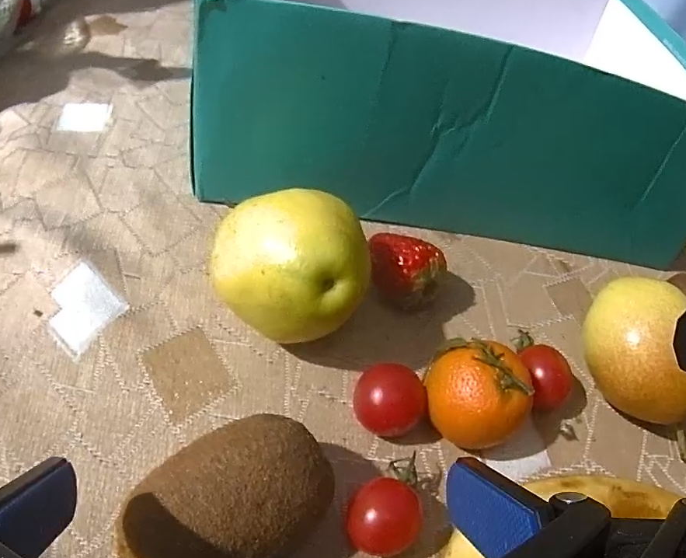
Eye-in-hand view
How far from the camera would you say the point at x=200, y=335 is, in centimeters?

Roughly 23.1 cm.

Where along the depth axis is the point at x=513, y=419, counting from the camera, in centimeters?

20.1 cm, roughly.

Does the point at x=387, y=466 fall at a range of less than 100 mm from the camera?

no

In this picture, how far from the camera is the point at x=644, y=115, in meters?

About 0.242 m from the camera.

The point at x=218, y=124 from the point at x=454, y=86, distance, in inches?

Looks like 4.1 in.

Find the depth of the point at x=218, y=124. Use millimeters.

Its depth is about 247 mm.

